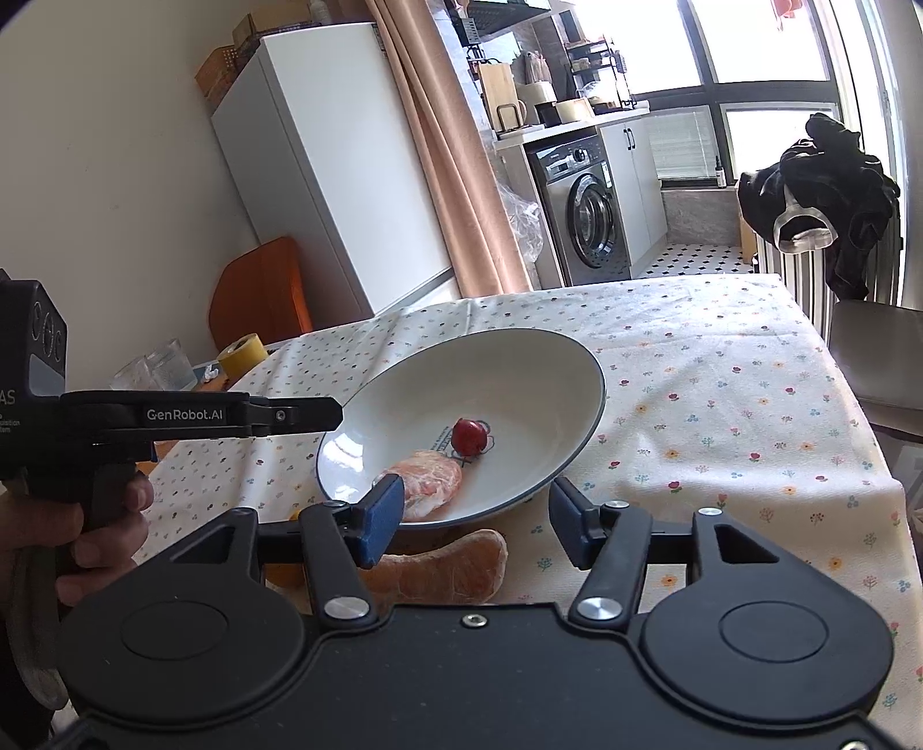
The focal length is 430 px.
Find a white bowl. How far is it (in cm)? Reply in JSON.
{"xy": [536, 386], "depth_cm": 31.7}
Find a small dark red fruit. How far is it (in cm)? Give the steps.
Position in the image: (469, 436)
Endpoints: (464, 457), (473, 420)
Apparent size = √((473 − 464)² + (457 − 420)²) = 38 px
Actual size ≈ 2.5 cm
Distance from the camera = focal length × actual size / apparent size = 430 × 2.5 / 38 = 28.3 cm
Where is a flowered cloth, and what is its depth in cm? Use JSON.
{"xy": [732, 409], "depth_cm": 24.6}
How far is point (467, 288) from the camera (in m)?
1.325
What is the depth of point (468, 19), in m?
1.247
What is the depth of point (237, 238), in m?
1.285
